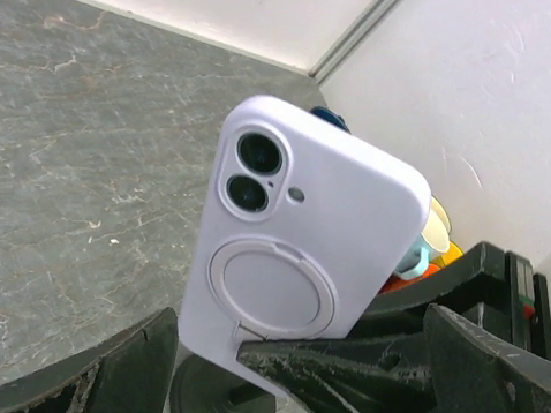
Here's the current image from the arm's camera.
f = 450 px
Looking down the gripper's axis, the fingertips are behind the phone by 3.3cm.
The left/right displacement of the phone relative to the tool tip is 0.4cm right.
